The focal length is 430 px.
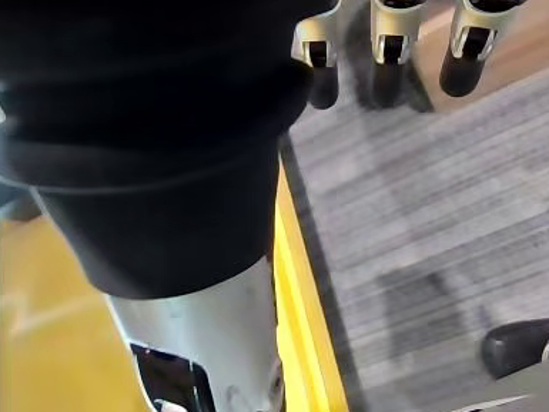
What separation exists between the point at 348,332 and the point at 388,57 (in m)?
0.52

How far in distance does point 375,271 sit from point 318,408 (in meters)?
0.26

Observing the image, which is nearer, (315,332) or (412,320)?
(315,332)

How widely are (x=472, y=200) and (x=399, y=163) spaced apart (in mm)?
122

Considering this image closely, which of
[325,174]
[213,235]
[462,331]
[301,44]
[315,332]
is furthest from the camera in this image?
[325,174]

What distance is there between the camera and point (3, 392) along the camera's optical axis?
24.55 inches

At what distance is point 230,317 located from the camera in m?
0.07

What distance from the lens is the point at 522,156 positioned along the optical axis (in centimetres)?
56.1

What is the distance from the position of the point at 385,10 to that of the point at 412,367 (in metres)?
0.53

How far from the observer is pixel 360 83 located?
716mm

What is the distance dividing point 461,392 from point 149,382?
1.852ft

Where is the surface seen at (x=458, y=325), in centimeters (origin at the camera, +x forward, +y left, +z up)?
(55.4, -24.3, -15.8)

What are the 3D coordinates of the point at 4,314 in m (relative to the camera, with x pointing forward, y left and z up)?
(0.661, 0.372, -0.150)

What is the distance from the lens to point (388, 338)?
23.51 inches

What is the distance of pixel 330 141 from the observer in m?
0.72

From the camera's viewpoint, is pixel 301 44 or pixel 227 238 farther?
pixel 301 44

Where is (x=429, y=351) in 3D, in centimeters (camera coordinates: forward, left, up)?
(56.5, -20.8, -19.4)

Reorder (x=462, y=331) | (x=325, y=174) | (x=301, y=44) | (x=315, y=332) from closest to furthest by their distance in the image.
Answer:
(x=301, y=44) < (x=315, y=332) < (x=462, y=331) < (x=325, y=174)

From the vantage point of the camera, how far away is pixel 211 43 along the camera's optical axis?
49mm

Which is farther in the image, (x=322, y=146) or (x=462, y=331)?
(x=322, y=146)

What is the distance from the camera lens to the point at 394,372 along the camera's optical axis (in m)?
0.58

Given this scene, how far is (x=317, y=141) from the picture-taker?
0.73 metres

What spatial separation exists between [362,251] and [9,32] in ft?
2.06
